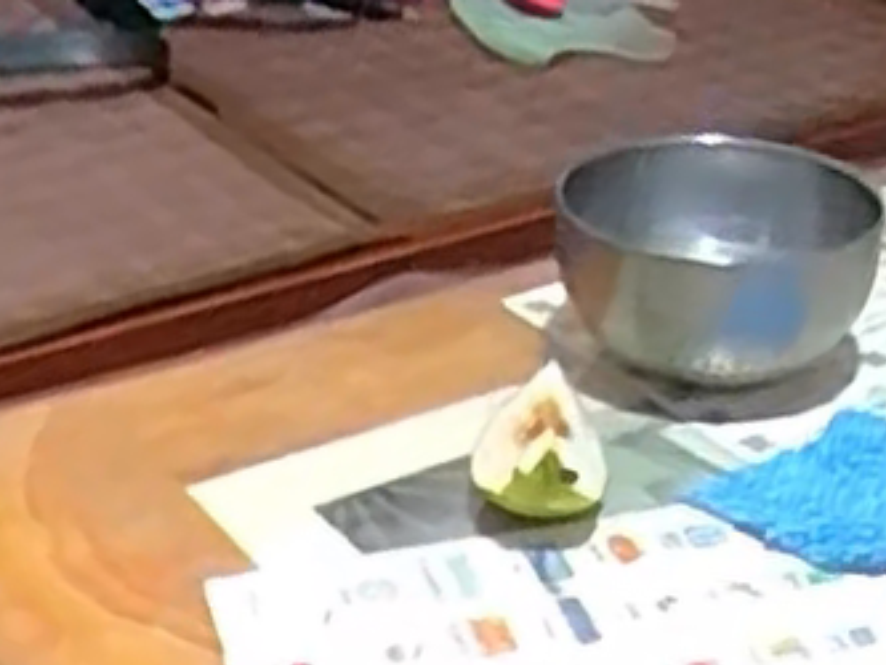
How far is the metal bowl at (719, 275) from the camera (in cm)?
83.6
